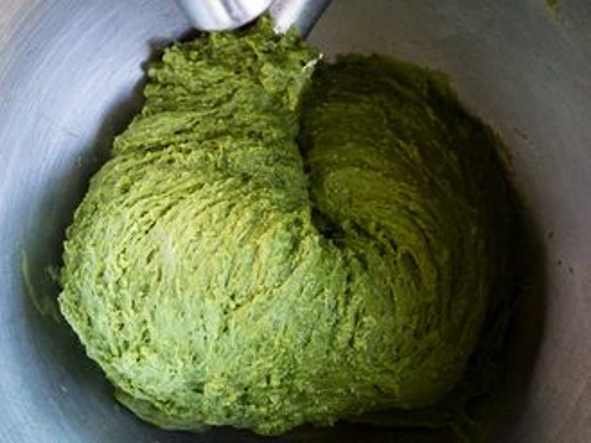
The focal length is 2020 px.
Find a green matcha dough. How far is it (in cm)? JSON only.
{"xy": [286, 237], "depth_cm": 59.2}
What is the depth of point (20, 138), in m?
0.586
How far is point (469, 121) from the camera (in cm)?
61.4
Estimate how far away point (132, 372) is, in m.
0.586
